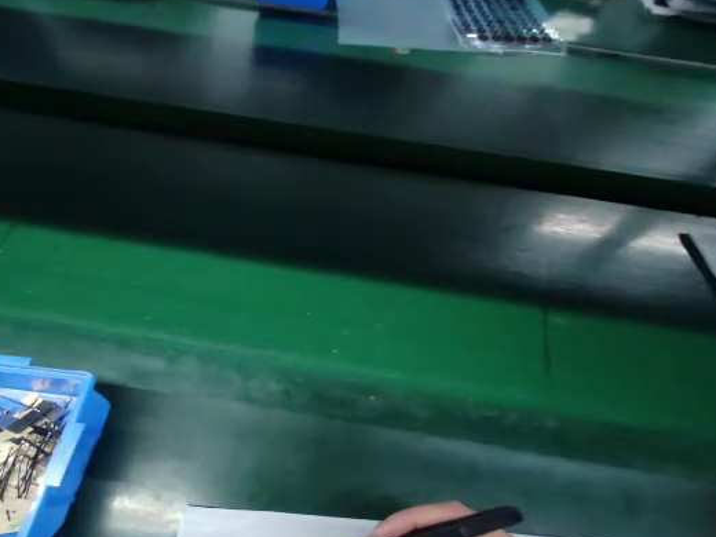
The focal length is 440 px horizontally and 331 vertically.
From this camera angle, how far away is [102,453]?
221mm

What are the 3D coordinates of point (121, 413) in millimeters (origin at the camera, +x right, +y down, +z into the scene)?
(-151, 121, 240)

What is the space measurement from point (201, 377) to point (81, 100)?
0.39 metres

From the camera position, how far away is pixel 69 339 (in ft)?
0.88

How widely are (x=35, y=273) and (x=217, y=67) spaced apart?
555 millimetres

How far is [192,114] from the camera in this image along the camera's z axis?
17.91 inches

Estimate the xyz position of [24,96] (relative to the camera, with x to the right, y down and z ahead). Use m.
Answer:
(-0.329, -0.225, 0.428)

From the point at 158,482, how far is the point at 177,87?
0.71 metres

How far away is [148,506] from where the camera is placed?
0.20 metres

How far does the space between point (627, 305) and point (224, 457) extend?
377mm

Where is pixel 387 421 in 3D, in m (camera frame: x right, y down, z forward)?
(0.020, 0.134, 0.280)

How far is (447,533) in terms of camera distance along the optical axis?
186 mm

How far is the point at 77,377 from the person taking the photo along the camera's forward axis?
192 millimetres

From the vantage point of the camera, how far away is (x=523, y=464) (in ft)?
0.93

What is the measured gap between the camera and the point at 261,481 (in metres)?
0.23

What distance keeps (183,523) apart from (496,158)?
0.52m

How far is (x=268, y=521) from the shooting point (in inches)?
8.34

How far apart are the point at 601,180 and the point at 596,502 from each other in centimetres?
41.6
